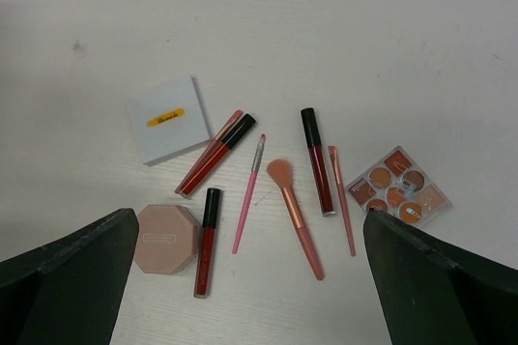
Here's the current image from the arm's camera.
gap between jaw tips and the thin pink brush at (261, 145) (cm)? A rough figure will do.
~23 cm
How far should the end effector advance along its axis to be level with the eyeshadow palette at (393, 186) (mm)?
~129 mm
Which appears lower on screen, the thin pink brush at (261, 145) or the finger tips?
The finger tips
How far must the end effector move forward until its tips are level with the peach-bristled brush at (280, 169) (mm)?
~152 mm
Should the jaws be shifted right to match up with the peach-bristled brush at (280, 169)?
Yes
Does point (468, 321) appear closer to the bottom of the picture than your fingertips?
Yes
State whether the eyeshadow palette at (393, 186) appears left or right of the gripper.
Right
